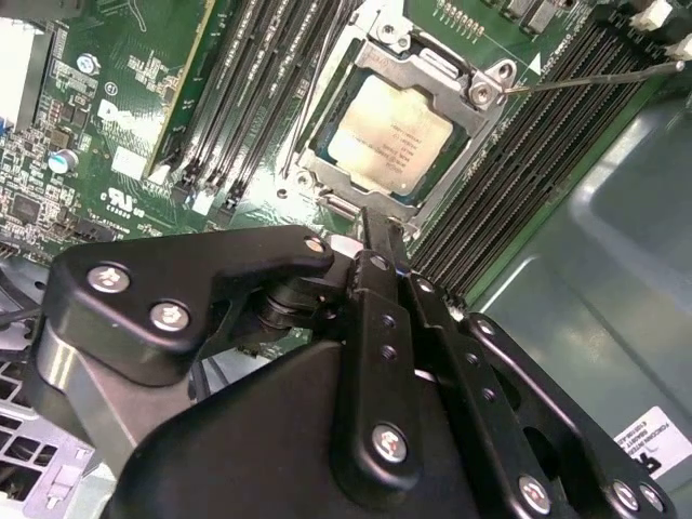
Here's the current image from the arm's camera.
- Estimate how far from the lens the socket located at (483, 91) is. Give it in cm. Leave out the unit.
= 18.0
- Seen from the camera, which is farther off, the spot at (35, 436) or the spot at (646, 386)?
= spot at (35, 436)
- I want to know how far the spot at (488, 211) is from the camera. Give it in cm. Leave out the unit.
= 20.8
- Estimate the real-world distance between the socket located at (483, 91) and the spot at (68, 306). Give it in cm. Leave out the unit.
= 17.2
